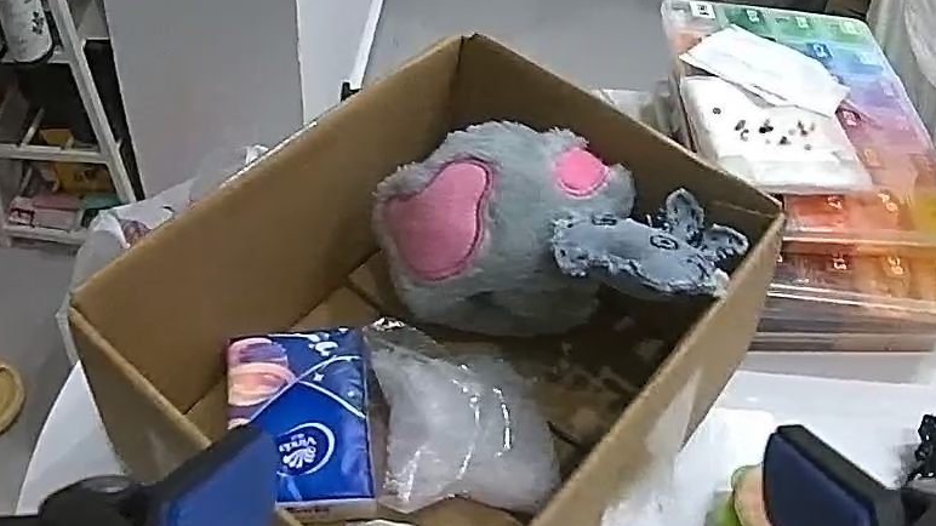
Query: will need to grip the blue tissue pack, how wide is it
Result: 5.0 cm, roughly.
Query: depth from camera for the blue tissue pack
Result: 30.6 cm.
